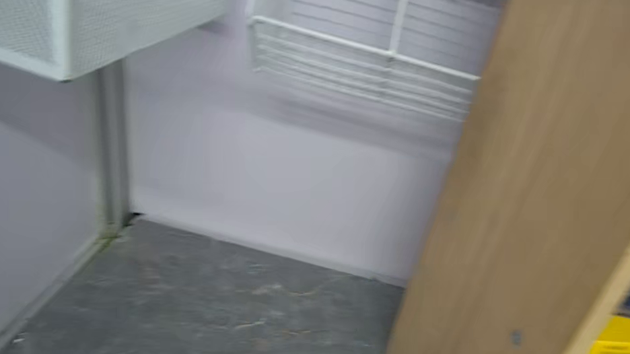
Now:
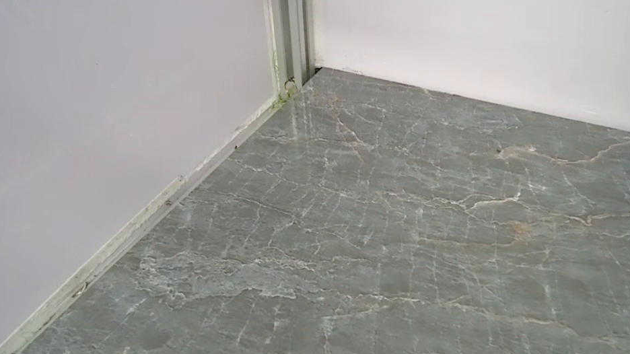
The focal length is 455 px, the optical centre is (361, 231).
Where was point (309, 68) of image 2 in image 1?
[127, 214]
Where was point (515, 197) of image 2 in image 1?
[261, 321]
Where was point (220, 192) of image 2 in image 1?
[53, 329]
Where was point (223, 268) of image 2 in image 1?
out of view
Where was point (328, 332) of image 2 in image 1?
out of view
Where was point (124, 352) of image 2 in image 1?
out of view
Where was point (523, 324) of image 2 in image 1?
out of view
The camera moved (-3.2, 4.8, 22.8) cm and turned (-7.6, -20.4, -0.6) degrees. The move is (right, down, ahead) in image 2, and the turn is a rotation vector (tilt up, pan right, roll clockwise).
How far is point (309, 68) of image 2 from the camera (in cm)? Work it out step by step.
Same point in image 1: (127, 214)
Lens distortion: small, but non-square pixels can throw off triangulation
Estimated depth ≈ 49.2 cm
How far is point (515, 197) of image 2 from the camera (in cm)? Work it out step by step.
Same point in image 1: (261, 321)
Lens distortion: small
With the camera's turn undone = (261, 321) rotated by (7.6, 20.4, 0.6) degrees = (425, 258)
Disparity in x = 425 - 515 = -90 px
Pixels from centre = 425 - 361 = 64 px
Depth = (focal length × move right - pixels from centre × move ahead) / disparity = (455 × (-3.2) - 64 × 22.8) / (-90) = (-1456 - 1459.2) / (-90) = -2915.2 / (-90) = 32.4 cm
